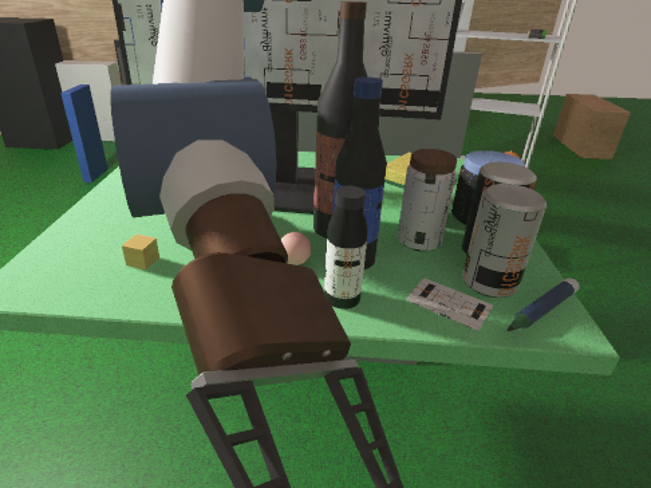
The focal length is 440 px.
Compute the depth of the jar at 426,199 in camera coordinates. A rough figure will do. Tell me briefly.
From the viewpoint of this photo, the jar at 426,199 is 0.57 m away.
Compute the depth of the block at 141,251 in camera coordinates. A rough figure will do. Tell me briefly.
From the viewpoint of this photo, the block at 141,251 is 0.54 m away.
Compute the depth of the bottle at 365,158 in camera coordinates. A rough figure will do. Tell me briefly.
From the viewpoint of this photo, the bottle at 365,158 is 0.50 m away.
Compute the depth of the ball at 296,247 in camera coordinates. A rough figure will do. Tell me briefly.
From the viewpoint of this photo, the ball at 296,247 is 0.55 m away.
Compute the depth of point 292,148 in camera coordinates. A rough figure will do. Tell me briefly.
From the viewpoint of this photo, point 292,148 is 0.74 m away.
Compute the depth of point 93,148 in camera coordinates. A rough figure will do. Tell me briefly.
From the viewpoint of this photo, point 93,148 is 2.55 m away.
